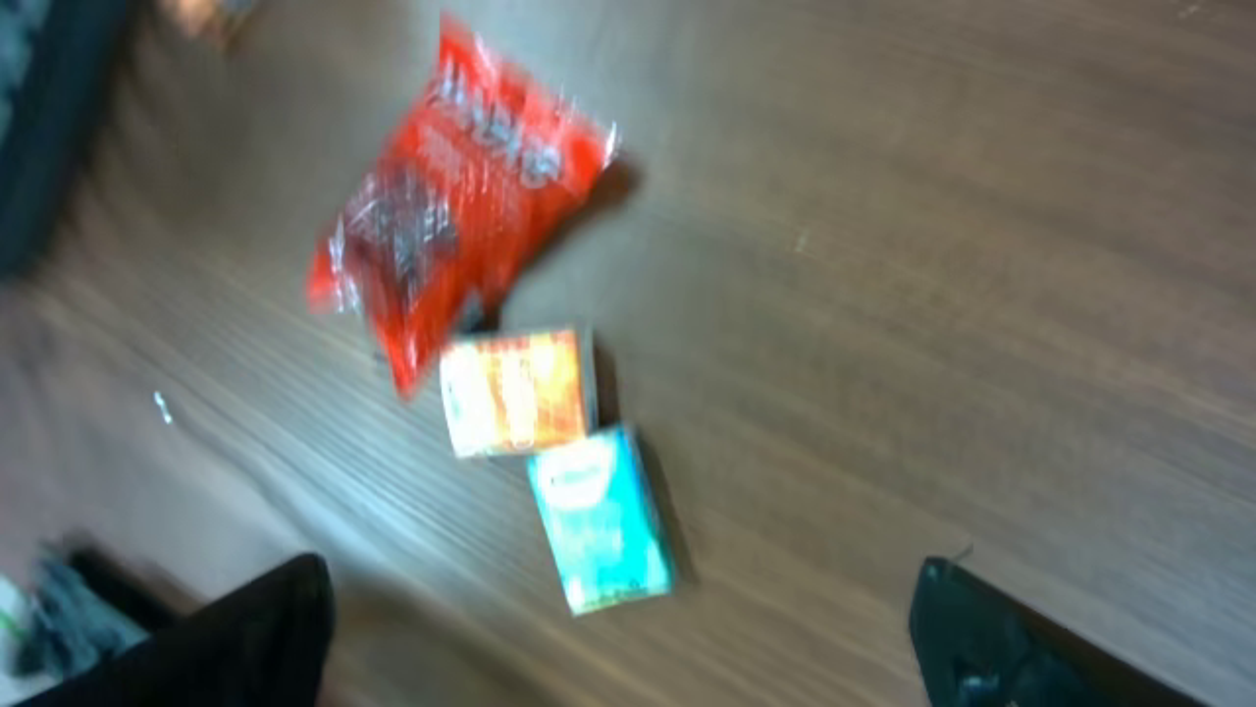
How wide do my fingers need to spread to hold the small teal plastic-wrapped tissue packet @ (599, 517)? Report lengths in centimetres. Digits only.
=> 5.2
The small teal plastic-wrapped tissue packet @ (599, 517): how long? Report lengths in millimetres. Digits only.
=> 79
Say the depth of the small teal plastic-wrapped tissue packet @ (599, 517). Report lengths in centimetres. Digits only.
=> 29.6
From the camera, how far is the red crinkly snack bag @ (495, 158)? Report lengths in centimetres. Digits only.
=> 30.2
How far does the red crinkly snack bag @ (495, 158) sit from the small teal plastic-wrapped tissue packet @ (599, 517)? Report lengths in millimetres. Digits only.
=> 176
